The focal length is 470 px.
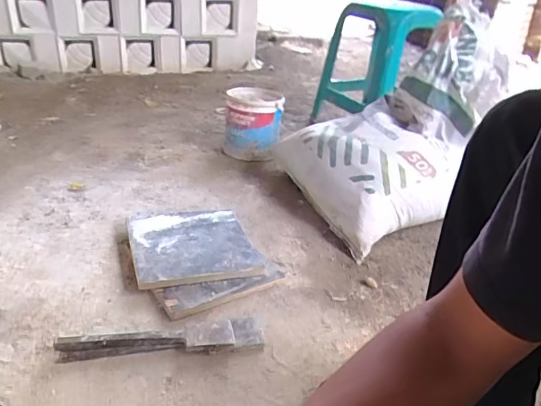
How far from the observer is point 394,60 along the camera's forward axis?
161.7 cm

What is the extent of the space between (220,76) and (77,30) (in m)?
0.768

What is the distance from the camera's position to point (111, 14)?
2.057 meters

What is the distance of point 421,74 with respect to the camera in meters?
1.109

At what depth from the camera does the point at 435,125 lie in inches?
46.03

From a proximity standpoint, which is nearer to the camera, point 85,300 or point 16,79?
point 85,300

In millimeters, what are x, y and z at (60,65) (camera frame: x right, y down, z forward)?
(-928, -608, 2002)

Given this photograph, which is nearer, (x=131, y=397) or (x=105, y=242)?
(x=131, y=397)

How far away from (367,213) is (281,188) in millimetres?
311

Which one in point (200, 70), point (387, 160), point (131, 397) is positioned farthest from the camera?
point (200, 70)

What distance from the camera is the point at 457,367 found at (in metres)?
0.344

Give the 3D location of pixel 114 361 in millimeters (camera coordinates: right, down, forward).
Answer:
(-243, 246, 722)

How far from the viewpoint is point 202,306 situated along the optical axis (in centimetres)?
83.7

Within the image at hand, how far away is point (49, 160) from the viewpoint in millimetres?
1261

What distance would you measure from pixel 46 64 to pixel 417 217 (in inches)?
66.11

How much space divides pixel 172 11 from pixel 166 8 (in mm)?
165

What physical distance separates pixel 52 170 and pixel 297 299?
2.474 feet

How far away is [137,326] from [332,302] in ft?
1.199

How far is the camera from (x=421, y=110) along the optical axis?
1.143 meters

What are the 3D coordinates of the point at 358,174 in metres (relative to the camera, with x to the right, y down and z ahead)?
(0.199, -0.066, 1.070)

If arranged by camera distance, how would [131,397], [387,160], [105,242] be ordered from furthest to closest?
[387,160]
[105,242]
[131,397]

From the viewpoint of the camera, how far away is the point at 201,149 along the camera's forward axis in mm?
1521

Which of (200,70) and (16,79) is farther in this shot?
(200,70)
